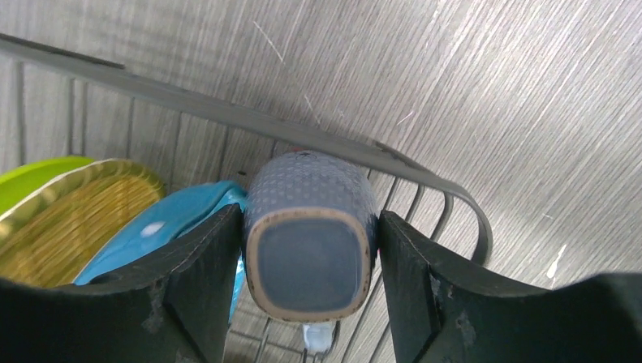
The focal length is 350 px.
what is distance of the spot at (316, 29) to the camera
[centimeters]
Close to 20.5 centimeters.
